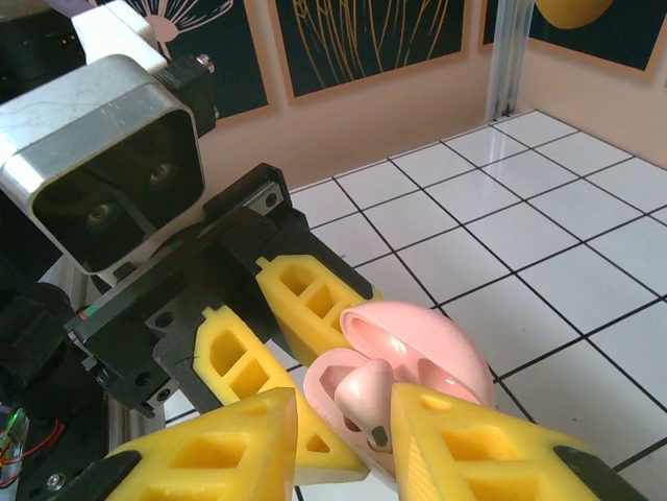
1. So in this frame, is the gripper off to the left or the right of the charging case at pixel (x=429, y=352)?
left
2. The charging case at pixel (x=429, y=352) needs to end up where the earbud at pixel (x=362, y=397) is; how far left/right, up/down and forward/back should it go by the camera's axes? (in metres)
0.017 metres to the left; 0.010 metres down; 0.003 metres back
